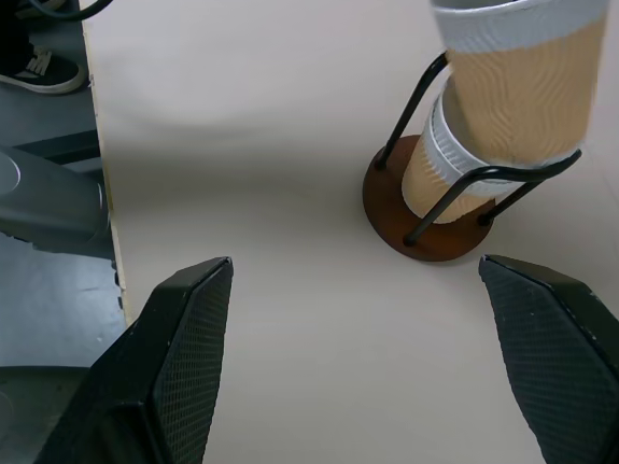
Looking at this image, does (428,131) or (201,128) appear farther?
(201,128)

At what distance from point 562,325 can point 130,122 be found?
0.337 metres

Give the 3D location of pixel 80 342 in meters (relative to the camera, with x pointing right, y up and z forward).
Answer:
(-0.583, -0.282, 1.077)

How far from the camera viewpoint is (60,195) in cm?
44.2

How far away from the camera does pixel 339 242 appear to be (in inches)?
12.53

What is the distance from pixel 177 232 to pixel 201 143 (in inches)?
2.94

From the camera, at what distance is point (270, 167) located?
333 millimetres

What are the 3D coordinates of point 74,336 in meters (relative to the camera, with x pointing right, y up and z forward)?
(-0.598, -0.266, 1.080)

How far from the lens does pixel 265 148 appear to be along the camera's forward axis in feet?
1.107

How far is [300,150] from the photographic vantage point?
13.38 inches

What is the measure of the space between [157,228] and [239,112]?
11.5 cm

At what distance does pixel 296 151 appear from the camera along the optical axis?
33.9 centimetres

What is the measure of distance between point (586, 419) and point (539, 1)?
0.457ft

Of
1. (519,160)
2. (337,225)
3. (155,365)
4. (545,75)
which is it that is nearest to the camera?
(155,365)

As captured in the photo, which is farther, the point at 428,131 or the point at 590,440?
the point at 428,131

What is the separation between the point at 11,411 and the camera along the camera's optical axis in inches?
15.84

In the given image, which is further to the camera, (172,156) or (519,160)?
(172,156)

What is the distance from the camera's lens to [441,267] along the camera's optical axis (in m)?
0.321

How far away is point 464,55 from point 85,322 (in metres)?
1.163

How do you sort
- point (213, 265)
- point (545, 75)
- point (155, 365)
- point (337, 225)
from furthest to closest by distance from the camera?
1. point (337, 225)
2. point (545, 75)
3. point (213, 265)
4. point (155, 365)

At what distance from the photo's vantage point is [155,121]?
1.103 feet

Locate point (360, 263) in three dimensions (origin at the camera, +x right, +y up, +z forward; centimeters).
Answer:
(3.7, -2.3, 31.5)

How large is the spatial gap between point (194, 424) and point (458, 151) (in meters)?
0.198
